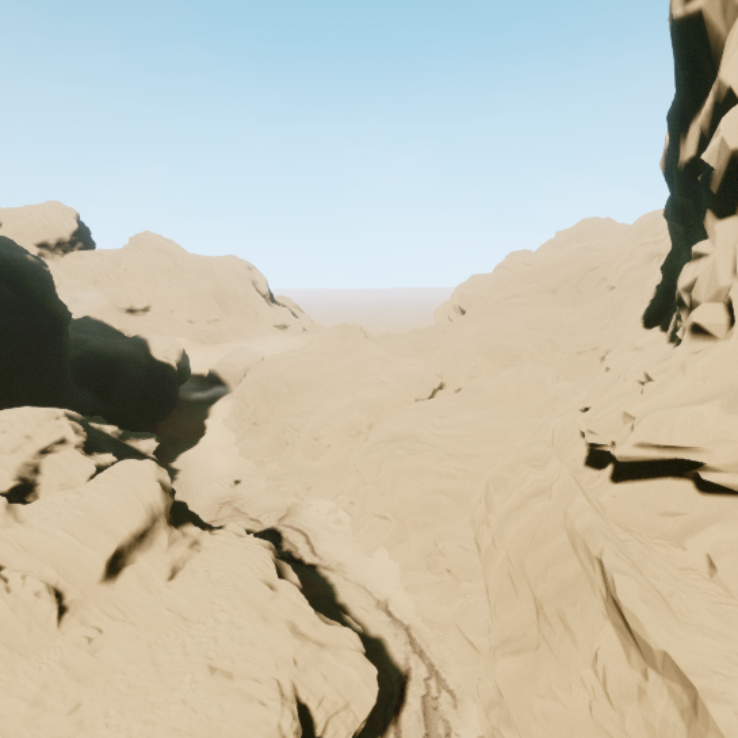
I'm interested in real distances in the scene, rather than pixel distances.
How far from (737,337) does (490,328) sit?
113 ft

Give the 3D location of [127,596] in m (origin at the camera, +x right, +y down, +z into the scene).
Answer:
(-12.17, 11.56, 21.74)

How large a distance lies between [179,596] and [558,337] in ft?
124

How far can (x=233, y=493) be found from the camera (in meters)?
46.3

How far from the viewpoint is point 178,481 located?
50.1 m

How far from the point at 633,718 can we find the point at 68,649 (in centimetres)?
2135

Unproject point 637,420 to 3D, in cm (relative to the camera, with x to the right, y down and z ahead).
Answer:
(681, 132, 1069)

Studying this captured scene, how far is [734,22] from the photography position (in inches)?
371

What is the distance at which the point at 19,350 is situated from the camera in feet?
161

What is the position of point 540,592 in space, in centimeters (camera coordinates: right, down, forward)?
(496, 643, 1193)

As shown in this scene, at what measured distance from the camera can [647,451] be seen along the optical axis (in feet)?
34.2

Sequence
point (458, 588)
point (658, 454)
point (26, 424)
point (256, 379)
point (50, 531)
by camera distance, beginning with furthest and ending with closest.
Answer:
point (256, 379) > point (26, 424) > point (458, 588) > point (50, 531) > point (658, 454)

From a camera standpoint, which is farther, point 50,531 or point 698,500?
point 50,531

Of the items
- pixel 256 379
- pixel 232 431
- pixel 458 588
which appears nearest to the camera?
pixel 458 588

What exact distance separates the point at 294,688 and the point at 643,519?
16.5 meters

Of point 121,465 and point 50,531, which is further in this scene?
point 121,465

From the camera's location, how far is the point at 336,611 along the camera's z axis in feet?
93.3

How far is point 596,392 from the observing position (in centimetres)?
1623

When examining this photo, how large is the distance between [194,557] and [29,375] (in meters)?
38.7

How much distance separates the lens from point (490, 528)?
49.1 ft

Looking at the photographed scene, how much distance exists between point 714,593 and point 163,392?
68.0 metres

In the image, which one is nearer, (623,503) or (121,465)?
(623,503)

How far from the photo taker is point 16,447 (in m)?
37.0
